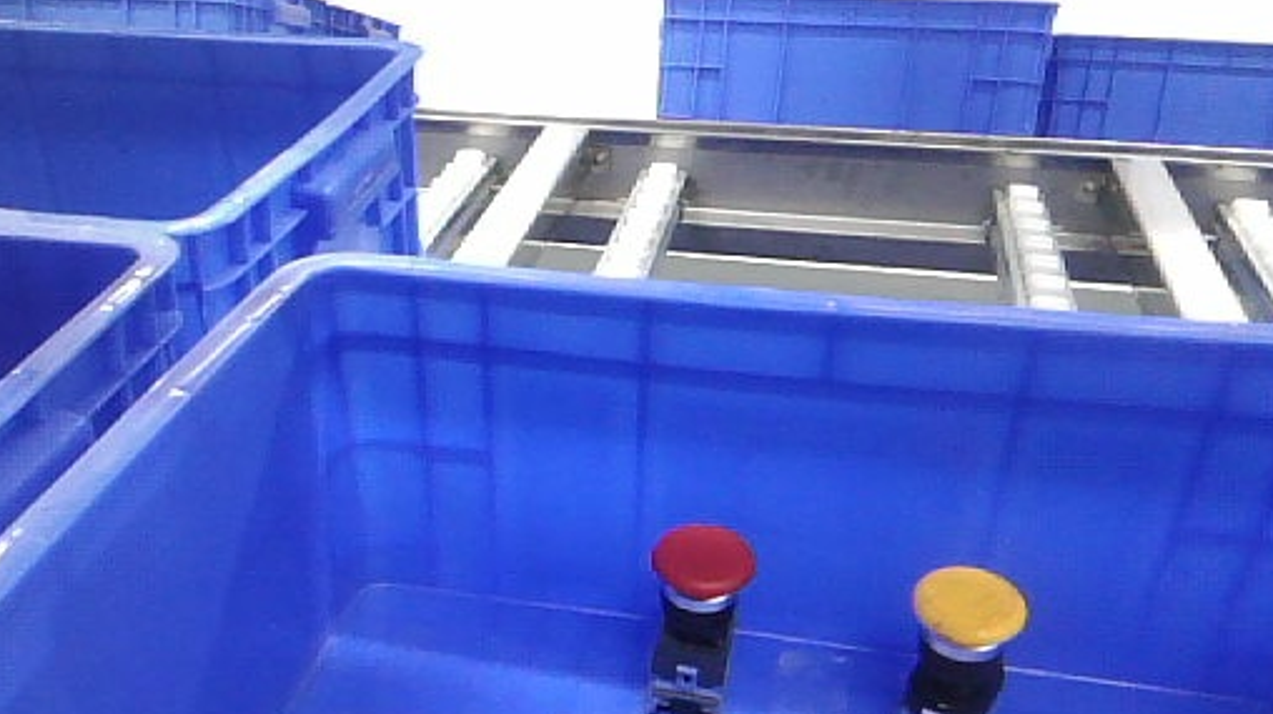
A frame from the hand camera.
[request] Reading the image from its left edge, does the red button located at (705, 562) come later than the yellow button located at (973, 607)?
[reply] No
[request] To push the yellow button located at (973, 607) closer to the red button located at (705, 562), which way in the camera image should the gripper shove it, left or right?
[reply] Left
